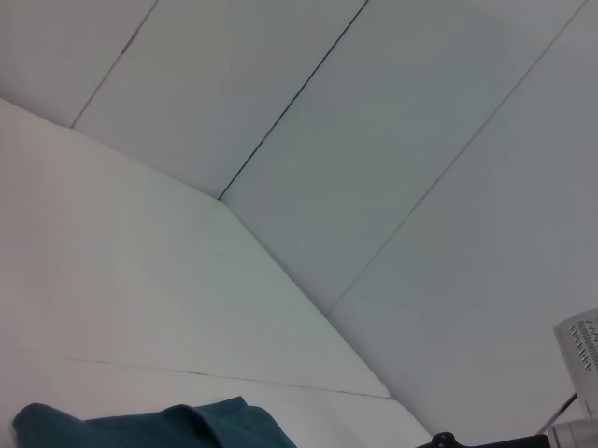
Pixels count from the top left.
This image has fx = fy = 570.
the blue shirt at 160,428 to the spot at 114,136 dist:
68 cm
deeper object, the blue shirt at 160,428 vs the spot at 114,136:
The spot at 114,136
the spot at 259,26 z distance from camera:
105 cm
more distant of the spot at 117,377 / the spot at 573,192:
The spot at 573,192
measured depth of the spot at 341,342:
98 cm
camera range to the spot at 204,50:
101 cm
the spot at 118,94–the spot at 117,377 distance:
63 cm
